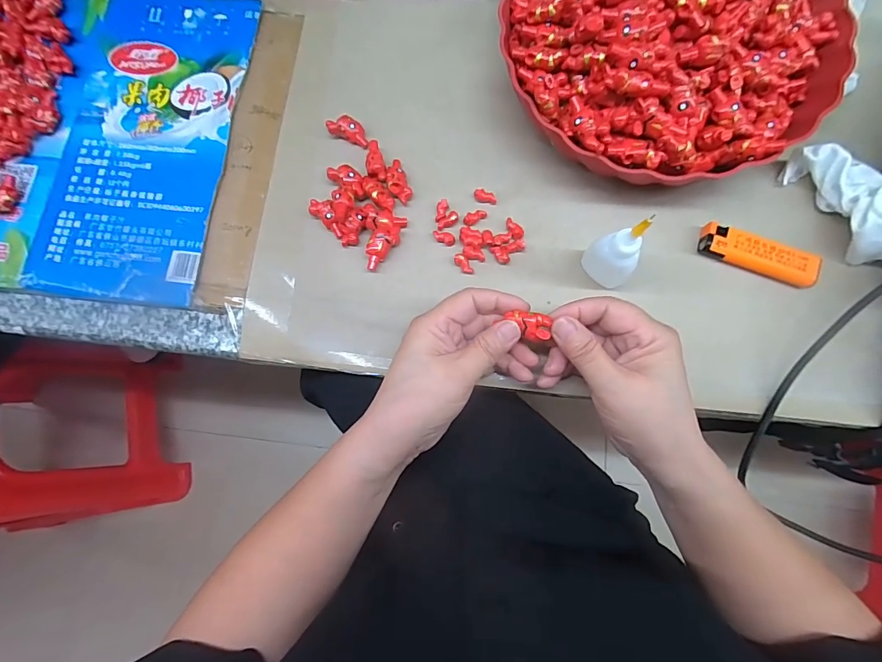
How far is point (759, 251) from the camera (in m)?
0.292
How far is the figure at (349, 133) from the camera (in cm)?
34.1
